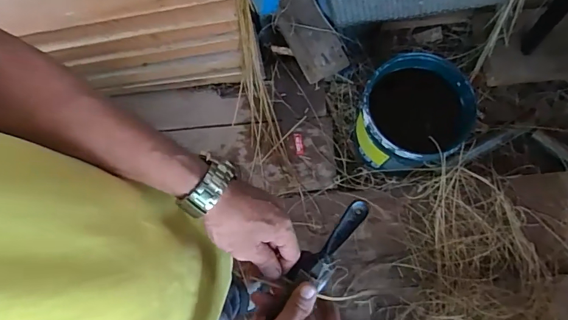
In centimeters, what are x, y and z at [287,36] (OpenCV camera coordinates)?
(1.2, -40.3, 137.4)

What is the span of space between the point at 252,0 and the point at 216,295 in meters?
0.84

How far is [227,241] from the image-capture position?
39.9 centimetres

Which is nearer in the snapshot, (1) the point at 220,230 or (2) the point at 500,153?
(1) the point at 220,230

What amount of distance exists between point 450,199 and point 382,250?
0.25 meters

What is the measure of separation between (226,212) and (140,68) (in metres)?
1.06

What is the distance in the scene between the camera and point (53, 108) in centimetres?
33.4

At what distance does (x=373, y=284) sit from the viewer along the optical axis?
1.21 m

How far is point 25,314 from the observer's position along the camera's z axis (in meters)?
0.22

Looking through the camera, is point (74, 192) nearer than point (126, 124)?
Yes

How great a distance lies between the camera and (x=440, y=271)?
1180mm

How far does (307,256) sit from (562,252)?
1.07 meters

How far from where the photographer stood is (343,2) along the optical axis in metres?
1.20

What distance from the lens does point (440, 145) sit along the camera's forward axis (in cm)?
109.2

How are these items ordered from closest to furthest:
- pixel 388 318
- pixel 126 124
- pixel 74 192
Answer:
1. pixel 74 192
2. pixel 126 124
3. pixel 388 318

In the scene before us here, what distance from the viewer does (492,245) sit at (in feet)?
3.82

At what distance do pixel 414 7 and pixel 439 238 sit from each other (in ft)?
2.18

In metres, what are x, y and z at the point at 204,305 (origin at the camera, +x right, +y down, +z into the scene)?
(-0.086, 0.159, 0.453)

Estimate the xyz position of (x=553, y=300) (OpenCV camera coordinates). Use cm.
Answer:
(71.8, 37.5, 109.4)

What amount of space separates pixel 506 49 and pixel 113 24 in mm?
1191

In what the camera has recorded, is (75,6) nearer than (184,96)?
Yes

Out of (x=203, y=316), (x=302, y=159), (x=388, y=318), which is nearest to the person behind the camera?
(x=203, y=316)

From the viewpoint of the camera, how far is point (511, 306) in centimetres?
109.6
